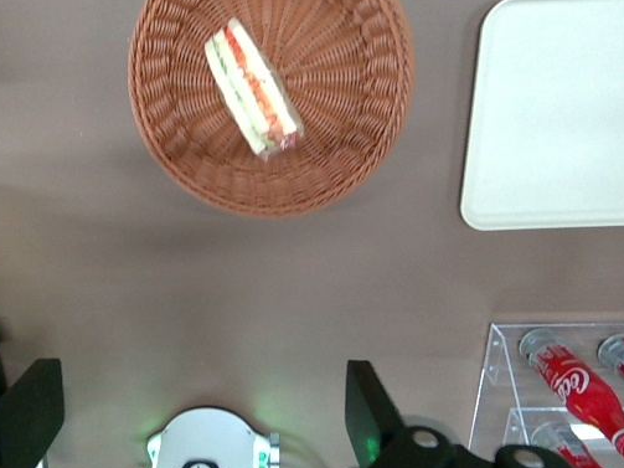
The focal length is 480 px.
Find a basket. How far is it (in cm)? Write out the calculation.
Pixel: (316, 6)
Edges: (129, 70), (412, 70)
Size in pixels = 412 - 129 = 283 px
Physical size ≈ 28.7 cm
Distance = focal length · physical size / size in pixels = 480 · 28.7 / 283 = 48.7 cm
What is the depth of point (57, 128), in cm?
57.5
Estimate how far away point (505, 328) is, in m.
0.649
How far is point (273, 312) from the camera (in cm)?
65.6
